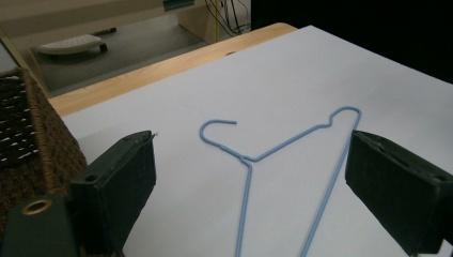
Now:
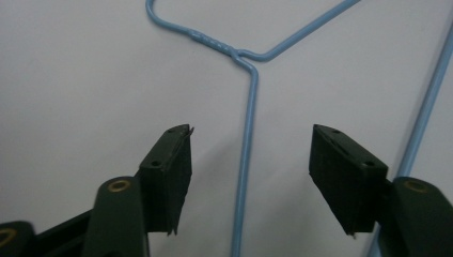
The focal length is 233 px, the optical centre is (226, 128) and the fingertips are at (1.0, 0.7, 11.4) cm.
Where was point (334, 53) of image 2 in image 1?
[289, 160]
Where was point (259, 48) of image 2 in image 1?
[253, 155]
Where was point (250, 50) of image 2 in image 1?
[249, 156]
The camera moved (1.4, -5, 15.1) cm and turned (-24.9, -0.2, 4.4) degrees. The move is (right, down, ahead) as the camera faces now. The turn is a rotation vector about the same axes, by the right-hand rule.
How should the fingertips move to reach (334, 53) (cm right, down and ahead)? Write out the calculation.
In image 1: (289, 160)
Lens distortion: small
With the camera's turn undone = (289, 160) rotated by (24.9, 0.2, -4.4) degrees = (291, 51)
Disparity in x = 291 - 334 = -43 px
Pixels from centre = 291 - 226 = 65 px
Depth = (focal length * move right - pixels from centre * move ahead) / disparity = (233 * 1.4 - 65 * 15.1) / (-43) = (326.2 - 981.5) / (-43) = -655.3 / (-43) = 15.2 cm
Right of the camera = (x - centre x) * depth / focal length = (334 - 226) * 15.2 / 233 = 7.0 cm
Down from the camera = (y - centre y) * depth / focal length = (53 - 128) * 15.2 / 233 = -4.9 cm
Offset = (right, down, depth) - fingertips = (7.0, -4.9, 15.2) - (1.0, 0.7, 11.4) = (6.0, -5.6, 3.8) cm
Would the fingertips close on that exact spot? no
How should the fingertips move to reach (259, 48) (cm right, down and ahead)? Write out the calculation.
In image 1: (253, 155)
Lens distortion: small
With the camera's turn undone = (253, 155) rotated by (24.9, 0.2, -4.4) degrees = (253, 49)
Disparity in x = 253 - 259 = -6 px, too small to triangulate
Estimated depth ≈ 15.5 cm
Right of the camera = (x - centre x) * depth / focal length = (259 - 226) * 15.5 / 233 = 2.2 cm
Down from the camera = (y - centre y) * depth / focal length = (48 - 128) * 15.5 / 233 = -5.3 cm
Offset = (right, down, depth) - fingertips = (2.2, -5.3, 15.5) - (1.0, 0.7, 11.4) = (1.2, -6.0, 4.1) cm
Would the fingertips close on that exact spot? no
